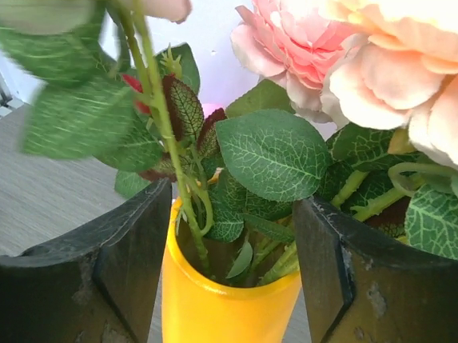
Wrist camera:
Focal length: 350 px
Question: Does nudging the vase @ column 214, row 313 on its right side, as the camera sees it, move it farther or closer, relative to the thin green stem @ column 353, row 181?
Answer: farther

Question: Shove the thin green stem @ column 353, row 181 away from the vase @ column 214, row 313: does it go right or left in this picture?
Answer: right

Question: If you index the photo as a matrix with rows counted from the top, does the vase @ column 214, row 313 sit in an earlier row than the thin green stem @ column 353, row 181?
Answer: no

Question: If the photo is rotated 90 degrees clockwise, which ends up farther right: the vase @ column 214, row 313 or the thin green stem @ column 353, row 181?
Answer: the thin green stem

